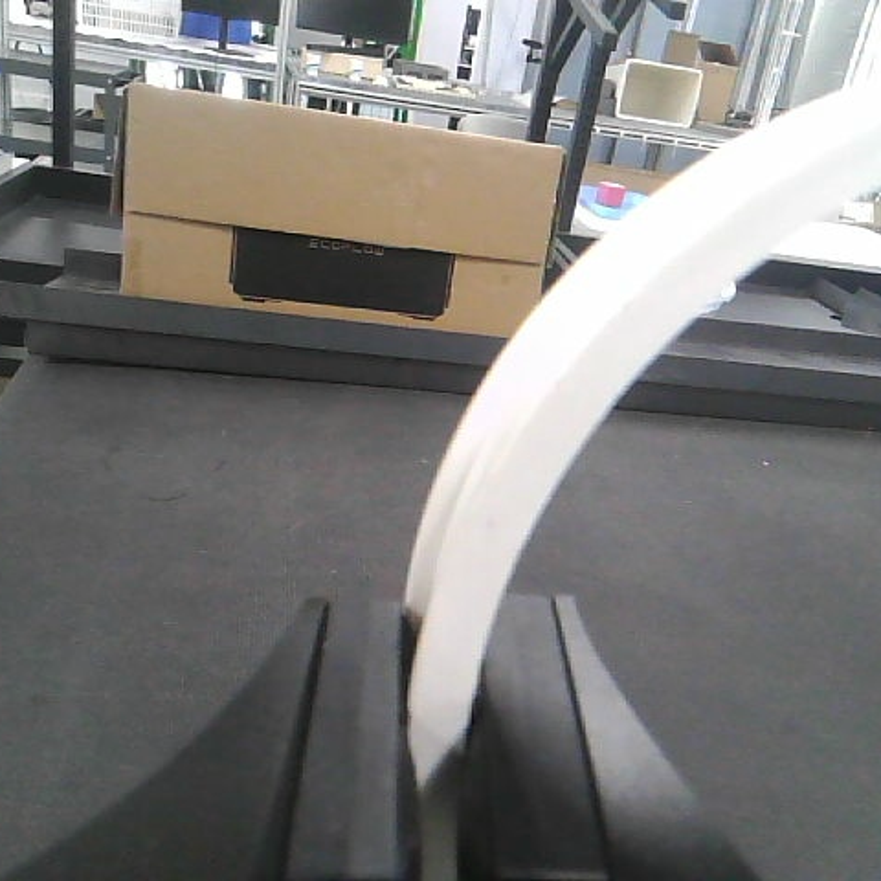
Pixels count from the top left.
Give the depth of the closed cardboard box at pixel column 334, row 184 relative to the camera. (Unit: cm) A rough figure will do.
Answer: 93 centimeters
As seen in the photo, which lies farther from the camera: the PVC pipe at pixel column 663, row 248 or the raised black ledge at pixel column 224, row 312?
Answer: The raised black ledge
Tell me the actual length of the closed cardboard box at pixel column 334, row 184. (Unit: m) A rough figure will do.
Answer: 0.45 meters
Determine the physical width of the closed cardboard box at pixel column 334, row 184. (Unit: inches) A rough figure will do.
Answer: 8 inches
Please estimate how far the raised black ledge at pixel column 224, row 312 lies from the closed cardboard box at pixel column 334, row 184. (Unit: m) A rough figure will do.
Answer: 0.17 meters
